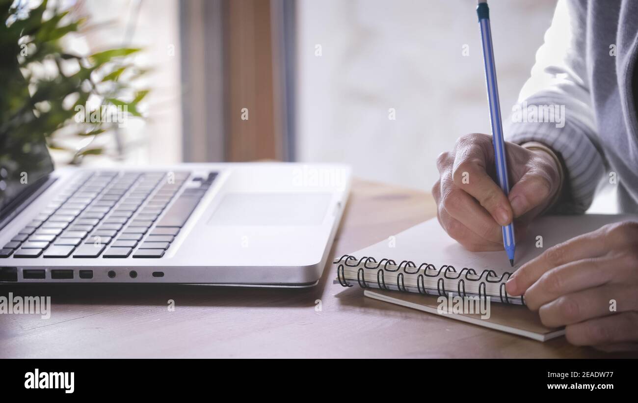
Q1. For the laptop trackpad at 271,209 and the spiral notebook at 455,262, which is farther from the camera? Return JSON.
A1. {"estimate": "laptop trackpad"}

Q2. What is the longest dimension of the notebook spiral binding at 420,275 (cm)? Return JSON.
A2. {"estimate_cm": 11.3}

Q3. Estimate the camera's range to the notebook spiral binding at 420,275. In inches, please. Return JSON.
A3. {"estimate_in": 18.8}

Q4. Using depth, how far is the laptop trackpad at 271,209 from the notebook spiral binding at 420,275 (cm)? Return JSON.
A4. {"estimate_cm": 16.9}

